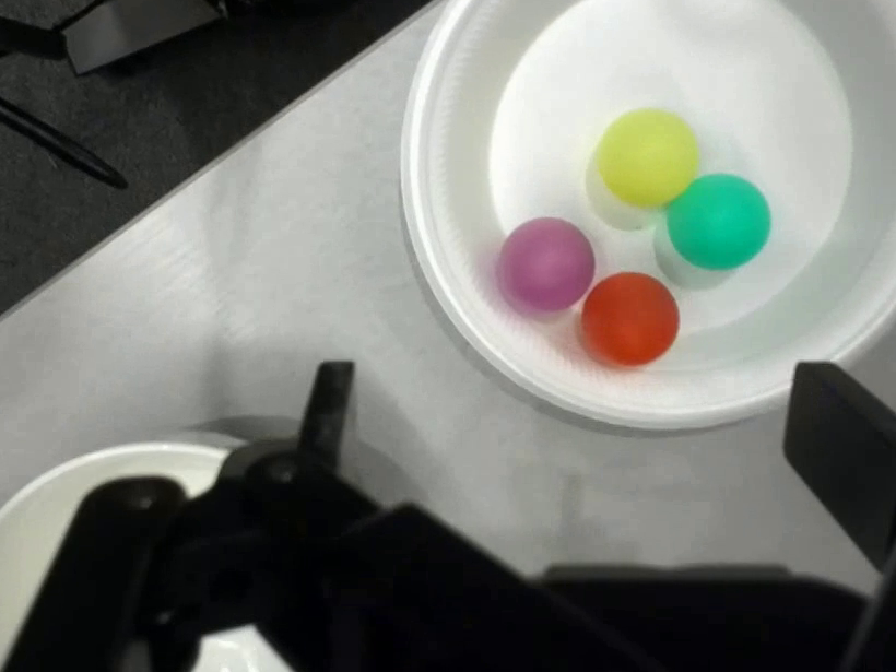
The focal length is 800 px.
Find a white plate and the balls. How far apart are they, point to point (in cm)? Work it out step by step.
White plate: at (755, 44), depth ≈ 33.6 cm
Balls: at (720, 220), depth ≈ 31.6 cm
Offset across the image ≈ 7.9 cm
Depth offset = 33.6 − 31.6 = 2.0 cm
Straight-line distance = √(offset across the image² + depth offset²) = √(7.9² + 2.0²) = 8.1 cm
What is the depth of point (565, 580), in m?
0.097
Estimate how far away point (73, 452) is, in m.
0.378
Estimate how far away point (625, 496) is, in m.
0.377
